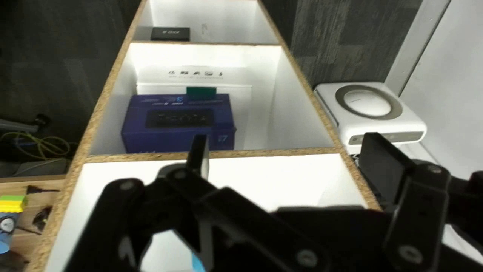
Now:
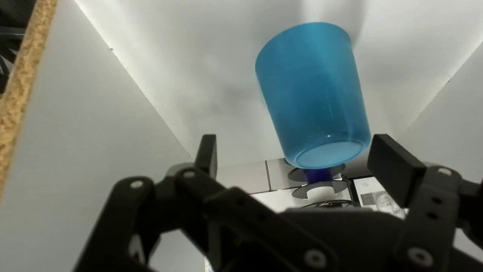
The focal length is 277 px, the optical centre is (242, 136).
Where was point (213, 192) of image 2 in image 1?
on the gripper
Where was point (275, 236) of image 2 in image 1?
on the gripper
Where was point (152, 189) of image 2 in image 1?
on the gripper
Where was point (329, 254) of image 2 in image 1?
on the gripper
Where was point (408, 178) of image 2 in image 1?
on the gripper
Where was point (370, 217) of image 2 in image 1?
on the gripper
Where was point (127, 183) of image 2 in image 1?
on the gripper
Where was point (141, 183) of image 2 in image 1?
on the gripper
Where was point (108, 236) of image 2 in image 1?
on the gripper
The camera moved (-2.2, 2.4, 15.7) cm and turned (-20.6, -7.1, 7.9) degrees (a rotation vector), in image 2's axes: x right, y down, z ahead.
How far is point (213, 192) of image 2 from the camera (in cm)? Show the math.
In image 1: it moves with the camera, so can't triangulate
Estimated depth ≈ 9.8 cm
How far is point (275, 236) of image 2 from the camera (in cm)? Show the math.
In image 1: it moves with the camera, so can't triangulate
Estimated depth ≈ 7.3 cm
